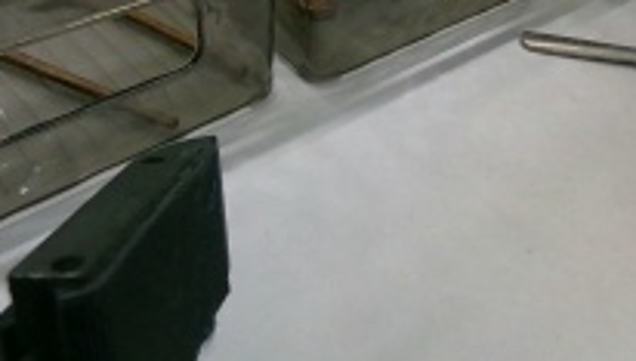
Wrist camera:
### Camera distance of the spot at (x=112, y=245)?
73 mm.

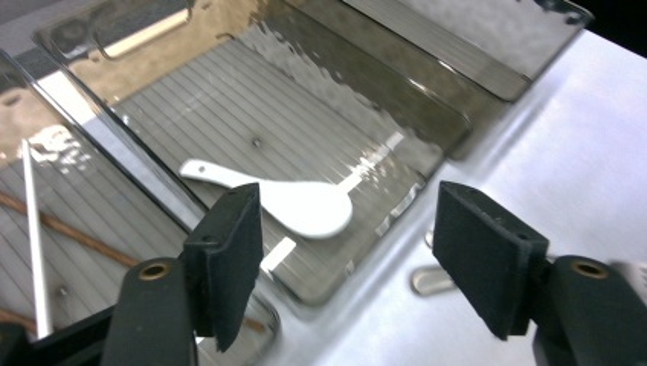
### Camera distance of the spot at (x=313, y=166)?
271 mm.

